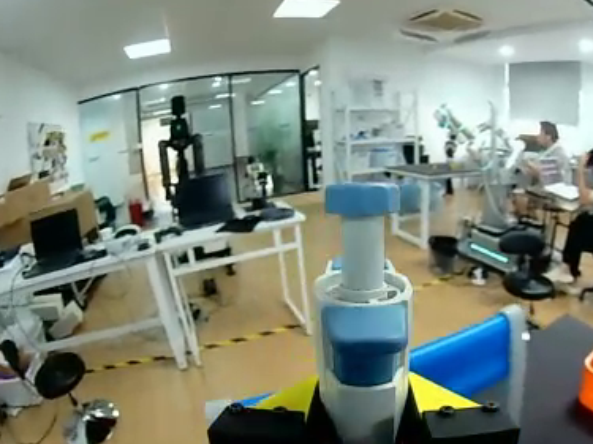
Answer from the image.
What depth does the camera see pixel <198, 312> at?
around 2.37 m
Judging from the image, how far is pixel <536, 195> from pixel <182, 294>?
around 2.53 m
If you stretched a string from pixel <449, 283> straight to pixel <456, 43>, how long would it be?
around 3.68 m
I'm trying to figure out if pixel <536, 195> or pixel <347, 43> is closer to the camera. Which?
pixel <536, 195>
